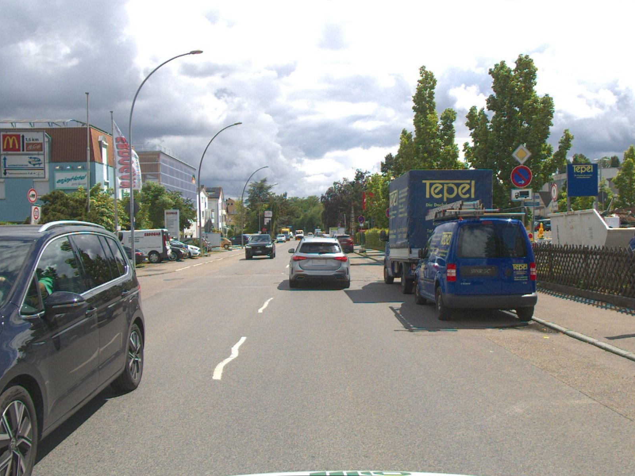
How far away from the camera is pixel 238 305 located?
47.1 ft

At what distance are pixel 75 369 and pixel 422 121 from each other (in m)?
33.8

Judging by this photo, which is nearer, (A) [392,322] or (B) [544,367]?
(B) [544,367]

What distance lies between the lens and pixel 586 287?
14.7m

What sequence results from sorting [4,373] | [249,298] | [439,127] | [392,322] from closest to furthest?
[4,373], [392,322], [249,298], [439,127]

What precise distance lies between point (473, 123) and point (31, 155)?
67.7 feet

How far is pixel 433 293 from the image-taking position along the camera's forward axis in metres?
12.7

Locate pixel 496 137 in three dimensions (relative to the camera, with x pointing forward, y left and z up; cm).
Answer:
(2961, -831, 443)

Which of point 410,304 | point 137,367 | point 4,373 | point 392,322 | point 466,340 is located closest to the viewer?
point 4,373

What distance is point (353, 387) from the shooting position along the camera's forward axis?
6512mm

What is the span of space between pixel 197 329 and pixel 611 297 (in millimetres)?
8583

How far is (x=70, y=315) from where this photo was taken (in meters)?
4.86

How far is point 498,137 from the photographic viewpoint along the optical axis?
30137 millimetres

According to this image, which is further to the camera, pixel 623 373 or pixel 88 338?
pixel 623 373

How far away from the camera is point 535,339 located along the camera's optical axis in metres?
9.53

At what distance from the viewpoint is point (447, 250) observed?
11.7 metres

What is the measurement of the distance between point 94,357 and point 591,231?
14213mm

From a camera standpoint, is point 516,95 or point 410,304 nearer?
point 410,304

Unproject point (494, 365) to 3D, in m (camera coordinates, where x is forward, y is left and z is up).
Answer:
(7.61, -2.10, -1.45)

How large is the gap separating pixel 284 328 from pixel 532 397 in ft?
18.3

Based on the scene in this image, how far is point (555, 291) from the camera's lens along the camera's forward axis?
15.6 metres

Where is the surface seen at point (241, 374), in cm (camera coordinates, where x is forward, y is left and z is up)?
(714, 85, -145)

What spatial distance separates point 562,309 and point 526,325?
69.6 inches
